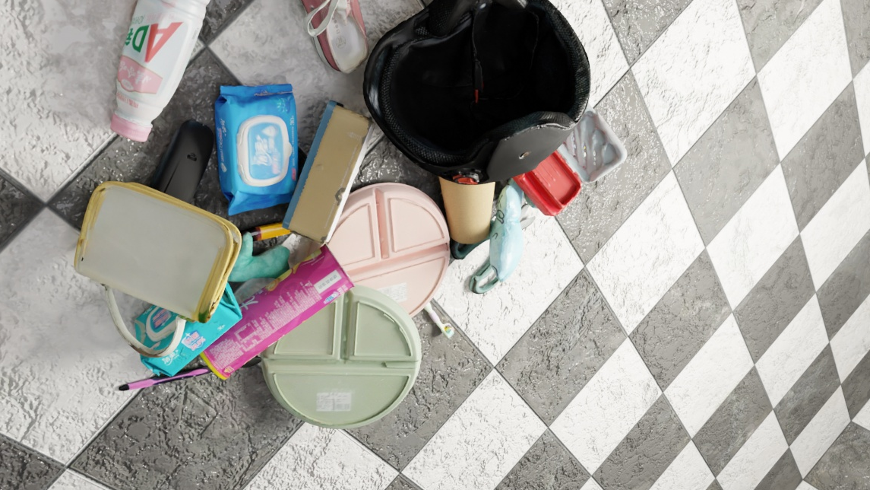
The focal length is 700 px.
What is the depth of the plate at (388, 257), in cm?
100.3
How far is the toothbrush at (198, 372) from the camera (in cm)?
93.4
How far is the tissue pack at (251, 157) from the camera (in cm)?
84.1
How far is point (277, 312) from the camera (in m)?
0.875
